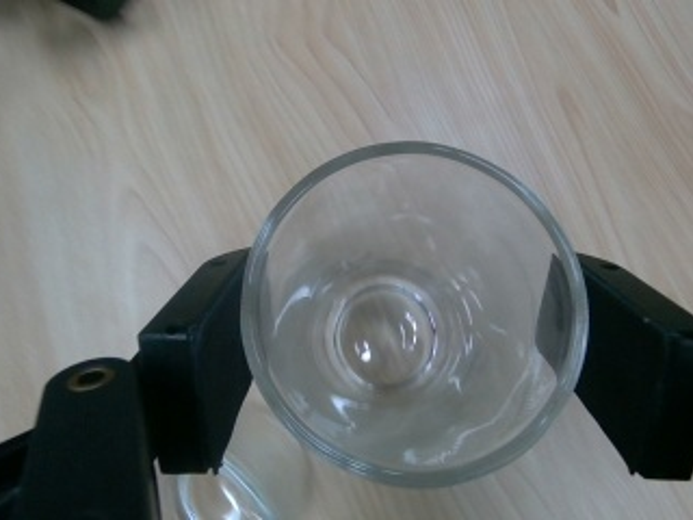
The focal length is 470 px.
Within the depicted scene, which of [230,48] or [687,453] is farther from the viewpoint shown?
[230,48]

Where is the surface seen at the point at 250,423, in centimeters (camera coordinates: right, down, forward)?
(-4.0, 6.9, 19.8)

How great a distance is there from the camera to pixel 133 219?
0.714 feet

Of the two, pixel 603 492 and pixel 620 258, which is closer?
pixel 603 492

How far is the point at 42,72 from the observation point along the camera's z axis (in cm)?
23.4

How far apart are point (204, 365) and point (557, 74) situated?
248 mm

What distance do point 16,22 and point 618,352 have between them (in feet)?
0.987

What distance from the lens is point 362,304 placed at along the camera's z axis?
0.176 metres

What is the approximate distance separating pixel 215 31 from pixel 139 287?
13.7 centimetres

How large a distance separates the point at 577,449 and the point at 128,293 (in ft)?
0.682

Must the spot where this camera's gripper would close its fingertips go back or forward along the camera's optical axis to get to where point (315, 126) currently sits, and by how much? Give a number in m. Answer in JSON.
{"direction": "forward", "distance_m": 0.121}

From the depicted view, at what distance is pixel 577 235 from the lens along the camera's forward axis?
225 millimetres

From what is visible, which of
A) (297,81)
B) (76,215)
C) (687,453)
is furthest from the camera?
(297,81)

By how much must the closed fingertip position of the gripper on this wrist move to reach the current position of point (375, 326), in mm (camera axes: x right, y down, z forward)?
(-1, 16, 65)

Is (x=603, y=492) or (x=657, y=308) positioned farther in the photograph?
(x=603, y=492)

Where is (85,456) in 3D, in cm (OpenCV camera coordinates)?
(-3.0, 2.3, 5.5)

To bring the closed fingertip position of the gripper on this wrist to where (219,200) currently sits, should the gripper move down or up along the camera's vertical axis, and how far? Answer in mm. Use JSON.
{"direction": "up", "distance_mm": 36}

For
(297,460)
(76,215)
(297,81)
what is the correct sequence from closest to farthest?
(297,460) → (76,215) → (297,81)

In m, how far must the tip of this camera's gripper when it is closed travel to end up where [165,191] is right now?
0.151

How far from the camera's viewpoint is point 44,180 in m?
0.221

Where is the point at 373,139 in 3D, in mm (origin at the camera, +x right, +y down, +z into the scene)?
(14, -59, 233)

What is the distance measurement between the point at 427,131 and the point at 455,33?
6.2 centimetres

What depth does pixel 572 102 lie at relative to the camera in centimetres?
24.4

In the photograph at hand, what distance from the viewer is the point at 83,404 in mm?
63

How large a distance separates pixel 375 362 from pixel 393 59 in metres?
0.159

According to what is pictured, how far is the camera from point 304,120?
234 millimetres

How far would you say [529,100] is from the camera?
0.243 meters
